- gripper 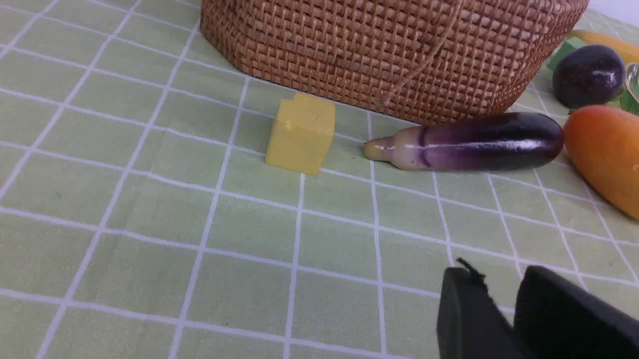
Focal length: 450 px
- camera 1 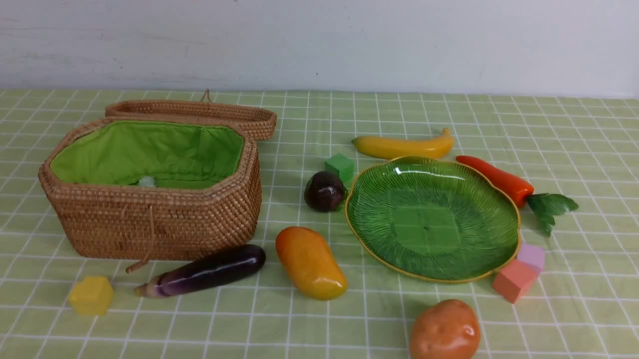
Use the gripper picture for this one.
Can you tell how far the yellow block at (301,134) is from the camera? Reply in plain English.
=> It's 0.259 meters away.
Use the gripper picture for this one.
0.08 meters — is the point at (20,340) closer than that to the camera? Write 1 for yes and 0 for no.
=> 0
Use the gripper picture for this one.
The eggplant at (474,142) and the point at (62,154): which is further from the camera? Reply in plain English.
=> My answer is the eggplant at (474,142).
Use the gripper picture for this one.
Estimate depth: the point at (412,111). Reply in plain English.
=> Estimated at 0.339 meters.
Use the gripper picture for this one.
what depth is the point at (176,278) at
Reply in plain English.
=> It's about 0.206 meters away.
